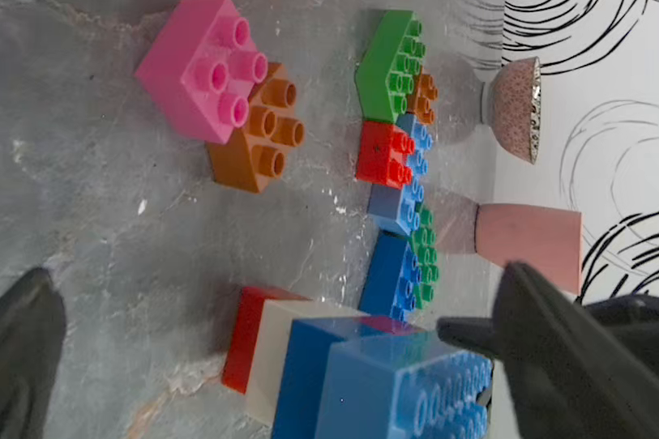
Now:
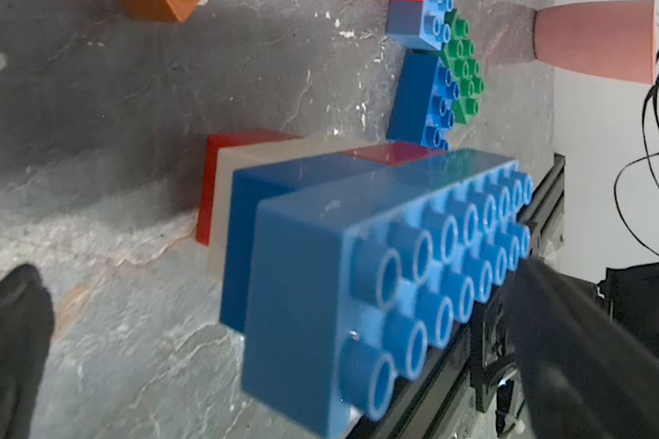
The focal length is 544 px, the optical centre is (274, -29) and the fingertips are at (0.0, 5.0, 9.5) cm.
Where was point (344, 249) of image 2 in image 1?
[395, 387]
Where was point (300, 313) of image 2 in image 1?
out of view
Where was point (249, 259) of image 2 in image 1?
[318, 395]
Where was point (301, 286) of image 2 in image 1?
[358, 419]
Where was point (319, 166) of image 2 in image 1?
[344, 325]
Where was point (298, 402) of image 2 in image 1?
out of view
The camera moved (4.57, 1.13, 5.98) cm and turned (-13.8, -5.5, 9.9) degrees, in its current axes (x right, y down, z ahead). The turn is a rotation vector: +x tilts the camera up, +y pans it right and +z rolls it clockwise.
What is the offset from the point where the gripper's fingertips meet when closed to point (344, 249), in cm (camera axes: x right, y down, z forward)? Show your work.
Match in image 1: (395, 387)
Lens distortion: small
With the camera's turn undone = (395, 387) rotated by (13.8, 5.5, -9.9) degrees = (484, 191)
Shift in x = 484 - 344 = 140 px
Pixels from centre = 484 - 274 = 210 px
Depth = (focal length * move right - pixels from centre * move ahead) / shift = (544 * 4.57 - 210 * 5.98) / 140 = (2486.08 - 1255.8) / 140 = 1230.28 / 140 = 8.8 cm
Right of the camera ~ 1.1 cm
Down from the camera ~ 4.2 cm
Offset = (right, down, depth) - fingertips = (1.1, 4.2, 8.8) - (0.0, 5.0, 9.5) = (1.1, -0.8, -0.7) cm
Between the fingers? maybe
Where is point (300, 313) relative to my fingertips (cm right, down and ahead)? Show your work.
Match in image 1: out of view, so can't triangulate
Depth by eye ~ 9.3 cm
Right of the camera ~ 0.4 cm
Down from the camera ~ 5.5 cm
Offset = (right, down, depth) - fingertips = (0.4, 5.5, 9.3) - (0.0, 5.0, 9.5) = (0.4, 0.5, -0.2) cm
Between the fingers? yes
